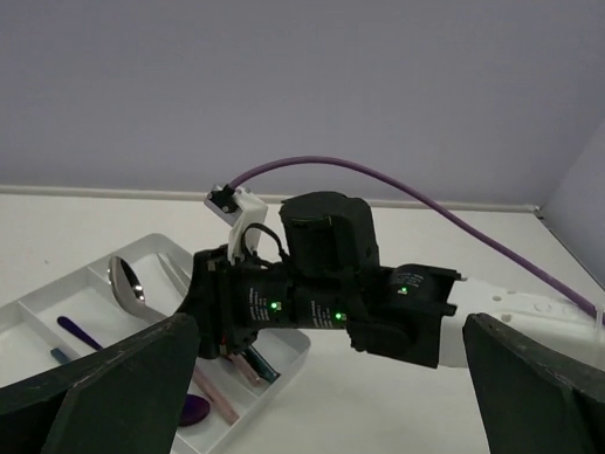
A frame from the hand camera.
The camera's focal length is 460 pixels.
| the spoon @ (126, 286) fingertip range | 38cm. |
